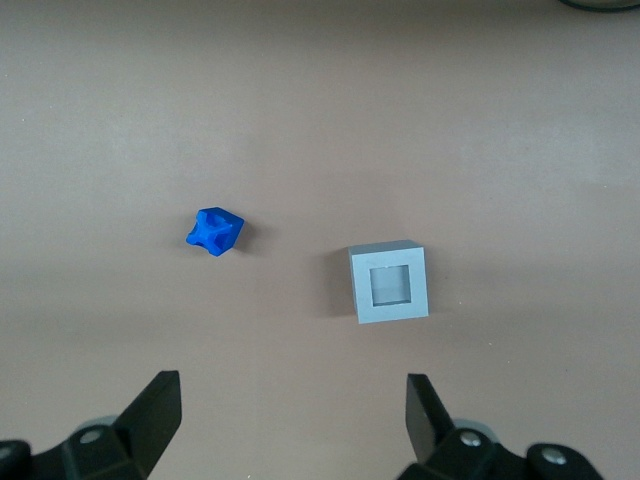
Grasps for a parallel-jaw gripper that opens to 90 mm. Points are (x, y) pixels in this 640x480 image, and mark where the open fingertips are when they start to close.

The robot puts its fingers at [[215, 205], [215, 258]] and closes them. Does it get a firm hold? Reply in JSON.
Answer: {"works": true}

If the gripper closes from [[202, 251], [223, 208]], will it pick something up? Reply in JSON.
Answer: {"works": true}

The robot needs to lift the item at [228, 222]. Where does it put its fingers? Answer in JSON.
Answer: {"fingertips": [[190, 220], [237, 242]]}

